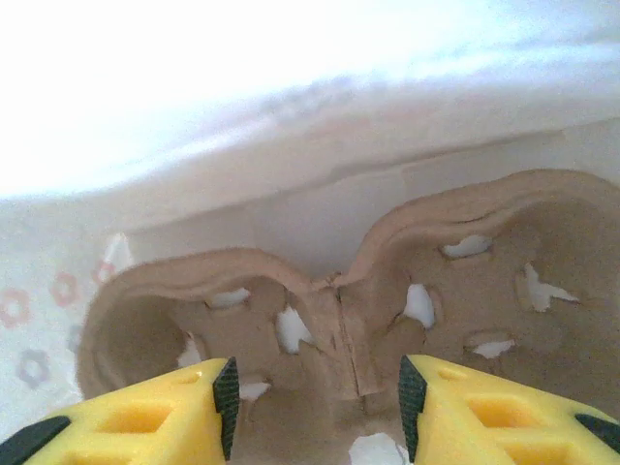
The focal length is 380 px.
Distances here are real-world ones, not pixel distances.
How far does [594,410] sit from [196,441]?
0.070m

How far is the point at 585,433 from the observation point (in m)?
0.057

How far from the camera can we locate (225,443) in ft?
0.289

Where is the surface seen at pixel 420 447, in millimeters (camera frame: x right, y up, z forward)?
(24, -46, 83)

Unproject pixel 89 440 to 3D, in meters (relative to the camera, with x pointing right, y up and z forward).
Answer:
(-0.034, -0.031, 0.058)

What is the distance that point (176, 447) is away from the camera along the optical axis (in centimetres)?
6.0

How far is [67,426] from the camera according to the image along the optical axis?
0.201 feet

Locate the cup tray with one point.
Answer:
(339, 320)

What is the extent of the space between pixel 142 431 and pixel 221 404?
0.67 inches

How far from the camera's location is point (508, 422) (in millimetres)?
71

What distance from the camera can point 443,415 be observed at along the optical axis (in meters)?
0.068

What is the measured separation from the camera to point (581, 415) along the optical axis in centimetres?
6.2

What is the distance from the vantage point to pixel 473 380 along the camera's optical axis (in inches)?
2.95

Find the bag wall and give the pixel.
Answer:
(291,126)
